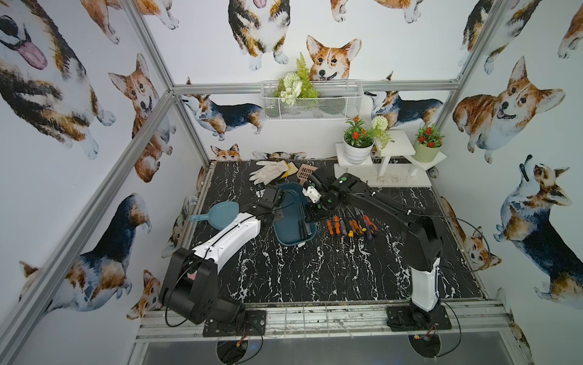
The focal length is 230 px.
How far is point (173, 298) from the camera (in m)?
0.438
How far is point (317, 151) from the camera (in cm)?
124.0
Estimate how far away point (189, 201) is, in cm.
109.7
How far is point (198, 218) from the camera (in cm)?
99.3
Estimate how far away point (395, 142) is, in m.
0.993
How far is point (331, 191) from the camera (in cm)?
63.1
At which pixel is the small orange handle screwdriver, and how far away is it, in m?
(356, 224), 0.967 m
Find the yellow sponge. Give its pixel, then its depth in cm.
(292, 168), 119.3 cm
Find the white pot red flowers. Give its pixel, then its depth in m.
(358, 141), 0.889 m
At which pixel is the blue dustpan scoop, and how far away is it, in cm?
(217, 215), 102.9 cm
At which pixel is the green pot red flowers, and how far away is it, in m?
(427, 145), 0.939 m
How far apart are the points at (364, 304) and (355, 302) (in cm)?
3.5
